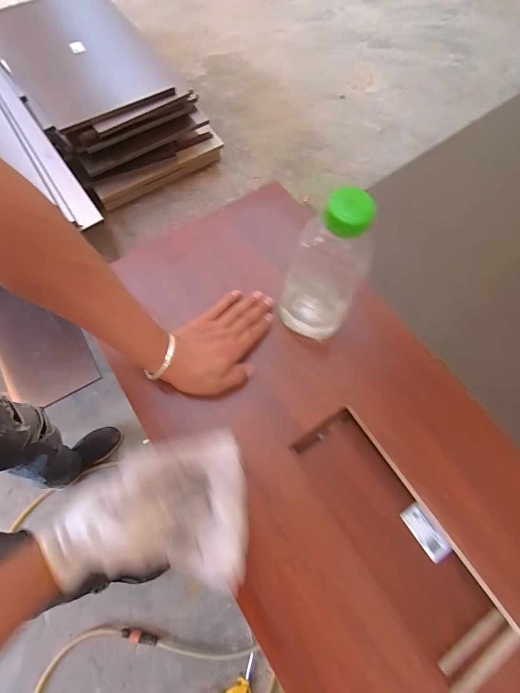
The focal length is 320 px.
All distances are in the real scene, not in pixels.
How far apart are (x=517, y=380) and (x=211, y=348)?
2.069 ft

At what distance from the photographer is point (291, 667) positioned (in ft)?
1.062

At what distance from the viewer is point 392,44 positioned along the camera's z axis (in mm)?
1956

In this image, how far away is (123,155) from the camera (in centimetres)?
118.0

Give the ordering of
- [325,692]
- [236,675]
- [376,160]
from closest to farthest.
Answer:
[325,692] → [236,675] → [376,160]

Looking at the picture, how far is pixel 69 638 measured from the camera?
0.873m

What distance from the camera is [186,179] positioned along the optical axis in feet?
4.762

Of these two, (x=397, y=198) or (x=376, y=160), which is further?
(x=376, y=160)

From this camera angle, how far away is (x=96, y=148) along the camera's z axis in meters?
1.080

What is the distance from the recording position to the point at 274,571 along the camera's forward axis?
0.357 m

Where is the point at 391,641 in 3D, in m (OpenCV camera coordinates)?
(0.141, 0.318, 0.344)

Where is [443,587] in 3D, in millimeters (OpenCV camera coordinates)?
(221, 290, 385)

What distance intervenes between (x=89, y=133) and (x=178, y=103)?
320 mm

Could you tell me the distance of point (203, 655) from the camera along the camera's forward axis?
0.869 m

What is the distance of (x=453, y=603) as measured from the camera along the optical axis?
0.380m

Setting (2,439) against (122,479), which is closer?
(122,479)

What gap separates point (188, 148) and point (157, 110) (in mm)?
247

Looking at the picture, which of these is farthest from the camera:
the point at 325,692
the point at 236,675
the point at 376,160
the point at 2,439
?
the point at 376,160

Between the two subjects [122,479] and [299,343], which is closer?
[122,479]

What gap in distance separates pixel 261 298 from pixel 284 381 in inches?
4.87

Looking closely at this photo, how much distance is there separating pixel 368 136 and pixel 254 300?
1.646m

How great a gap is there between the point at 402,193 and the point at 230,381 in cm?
54.8

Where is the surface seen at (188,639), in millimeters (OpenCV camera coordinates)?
(-198, 807, 880)
